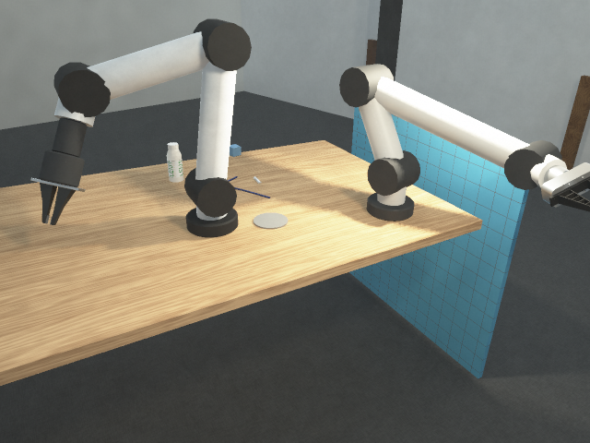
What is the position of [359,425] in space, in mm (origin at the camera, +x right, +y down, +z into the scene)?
(198, 630, 1451)

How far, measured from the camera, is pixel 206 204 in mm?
1122

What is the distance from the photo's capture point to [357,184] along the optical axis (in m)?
1.482

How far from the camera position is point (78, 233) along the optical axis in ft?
3.844

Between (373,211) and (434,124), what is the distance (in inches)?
10.91

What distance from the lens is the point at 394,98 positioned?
1.173m

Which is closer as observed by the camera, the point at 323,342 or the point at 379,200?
the point at 379,200

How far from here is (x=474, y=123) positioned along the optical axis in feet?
3.681

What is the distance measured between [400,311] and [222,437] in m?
0.869

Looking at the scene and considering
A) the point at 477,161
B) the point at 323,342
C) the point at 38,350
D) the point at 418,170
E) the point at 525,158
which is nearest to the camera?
the point at 38,350

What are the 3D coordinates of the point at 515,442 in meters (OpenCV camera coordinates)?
(0.667, 0.669, 1.387)

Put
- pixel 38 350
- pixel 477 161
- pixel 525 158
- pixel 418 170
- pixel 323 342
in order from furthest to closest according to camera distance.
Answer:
pixel 323 342, pixel 477 161, pixel 418 170, pixel 525 158, pixel 38 350

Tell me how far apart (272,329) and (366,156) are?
0.786m

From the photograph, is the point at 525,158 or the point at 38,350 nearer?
the point at 38,350

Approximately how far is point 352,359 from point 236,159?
82.7 cm

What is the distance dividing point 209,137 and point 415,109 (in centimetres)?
50.3

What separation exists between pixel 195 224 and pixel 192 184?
0.097 metres

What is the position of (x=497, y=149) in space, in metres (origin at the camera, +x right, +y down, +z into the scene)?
(0.484, -0.171, 1.100)

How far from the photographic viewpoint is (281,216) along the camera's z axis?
1.260 m

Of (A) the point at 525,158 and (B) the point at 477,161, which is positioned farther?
(B) the point at 477,161

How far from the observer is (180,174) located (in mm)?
1466

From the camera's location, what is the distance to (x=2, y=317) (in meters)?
0.889

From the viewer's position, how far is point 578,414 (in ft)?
4.833
